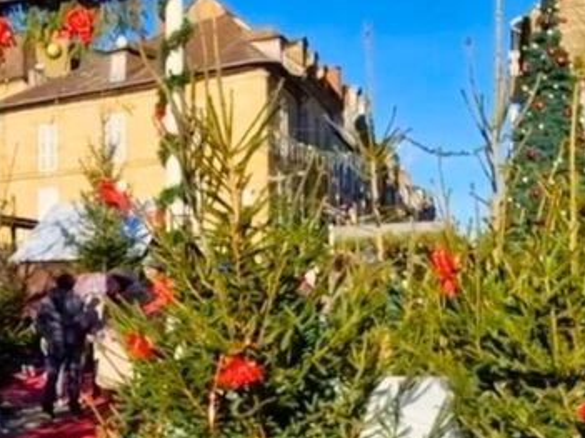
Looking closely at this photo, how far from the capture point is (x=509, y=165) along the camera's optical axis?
196 inches

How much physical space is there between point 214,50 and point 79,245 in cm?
1374

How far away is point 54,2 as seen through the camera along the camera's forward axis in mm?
5223

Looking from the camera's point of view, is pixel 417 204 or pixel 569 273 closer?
pixel 569 273

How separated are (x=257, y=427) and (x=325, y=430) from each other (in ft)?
0.97

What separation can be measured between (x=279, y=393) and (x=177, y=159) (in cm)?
115

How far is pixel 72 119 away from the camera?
3992cm

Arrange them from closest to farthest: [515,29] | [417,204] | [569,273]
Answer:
1. [569,273]
2. [417,204]
3. [515,29]

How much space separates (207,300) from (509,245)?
138cm

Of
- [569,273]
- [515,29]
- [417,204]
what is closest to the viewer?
[569,273]

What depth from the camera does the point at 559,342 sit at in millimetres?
4125

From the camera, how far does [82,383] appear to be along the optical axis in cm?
1244

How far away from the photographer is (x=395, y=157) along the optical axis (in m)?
5.53

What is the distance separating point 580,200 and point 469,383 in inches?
36.9

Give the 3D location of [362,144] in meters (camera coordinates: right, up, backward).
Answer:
(0.37, 0.41, -5.42)

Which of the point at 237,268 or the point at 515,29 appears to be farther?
the point at 515,29

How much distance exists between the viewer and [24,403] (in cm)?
1250

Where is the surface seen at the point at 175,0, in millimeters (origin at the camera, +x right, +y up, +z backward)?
(-596, 1101, -4951)

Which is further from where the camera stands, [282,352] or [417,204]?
[417,204]

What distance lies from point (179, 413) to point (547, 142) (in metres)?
9.16

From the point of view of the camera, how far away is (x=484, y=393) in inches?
169

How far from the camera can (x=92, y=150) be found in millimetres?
5410

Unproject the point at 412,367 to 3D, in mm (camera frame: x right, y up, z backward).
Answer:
(528, -666, -4474)
